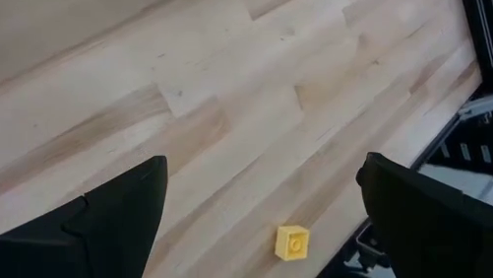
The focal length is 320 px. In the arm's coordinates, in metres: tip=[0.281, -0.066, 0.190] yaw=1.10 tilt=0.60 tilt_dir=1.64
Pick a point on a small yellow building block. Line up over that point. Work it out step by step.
Small yellow building block: pixel (292, 237)
Going straight down, the gripper lands at: (131, 123)
Gap right in the image ≈ 0.172 m
Gap up in the image ≈ -0.137 m
Image right, in the arm's axes = (cos(yaw), sin(yaw)) = (cos(1.10), sin(1.10)) = (0.454, 0.891)
Image up, in the arm's axes = (-sin(yaw), cos(yaw)) = (-0.891, 0.454)
Move = gap right · image right + gap up · image up = 0.172 · (0.454, 0.891) + (-0.137) · (-0.891, 0.454) = (0.200, 0.091) m
Target = tip + move = (0.281, -0.066) + (0.200, 0.091) = (0.481, 0.025) m
Distance to move = √(0.200² + 0.091²) = 0.220 m
Lined up before moving (within 0.02 m)? 0.220 ≥ 0.02, so no
